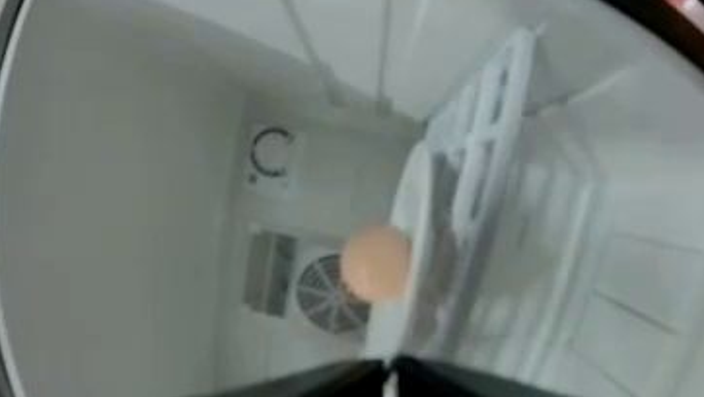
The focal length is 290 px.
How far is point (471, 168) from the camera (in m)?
0.119
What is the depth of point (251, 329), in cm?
28.2
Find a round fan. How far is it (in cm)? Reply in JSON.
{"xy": [325, 292], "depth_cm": 26.9}
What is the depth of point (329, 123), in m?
0.258
